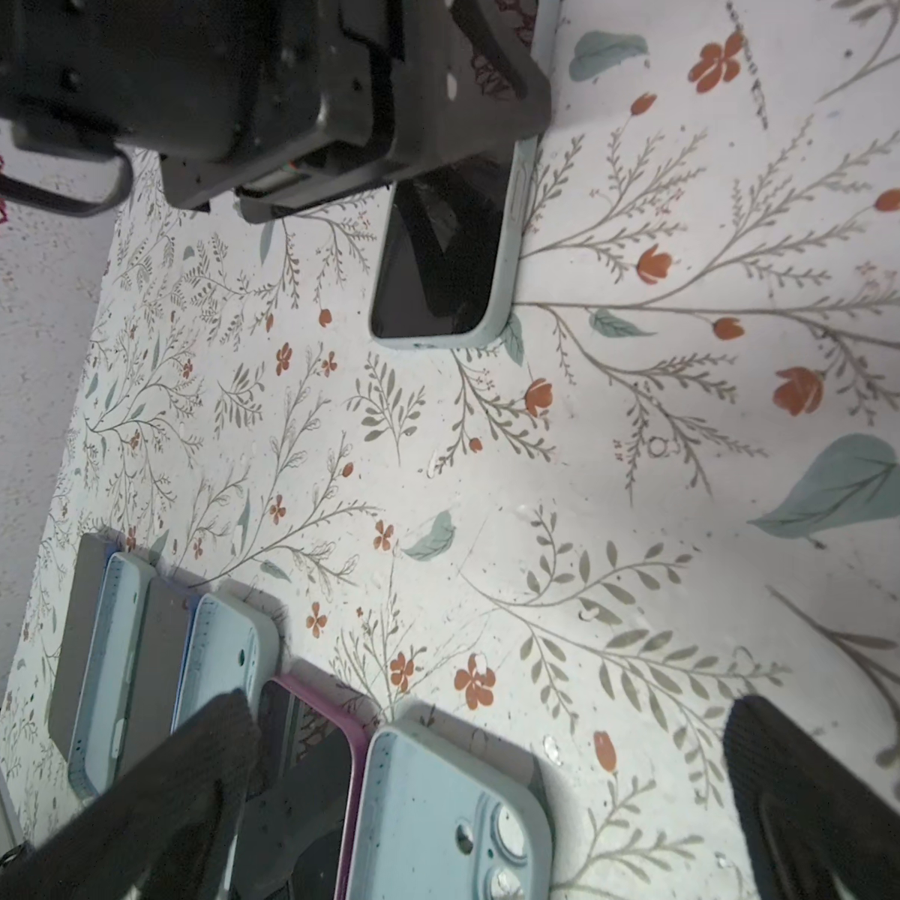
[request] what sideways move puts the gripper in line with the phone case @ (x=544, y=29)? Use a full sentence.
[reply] The lateral shift required before the jaws line up with the phone case @ (x=544, y=29) is 2.3 centimeters to the right.
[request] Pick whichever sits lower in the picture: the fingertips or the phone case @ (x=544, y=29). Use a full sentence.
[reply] The fingertips are lower in the picture.
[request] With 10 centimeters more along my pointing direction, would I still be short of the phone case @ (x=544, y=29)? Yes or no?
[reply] Yes.
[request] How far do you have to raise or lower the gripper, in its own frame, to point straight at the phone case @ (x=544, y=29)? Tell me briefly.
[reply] It's 13.3 centimeters up in the gripper's frame.
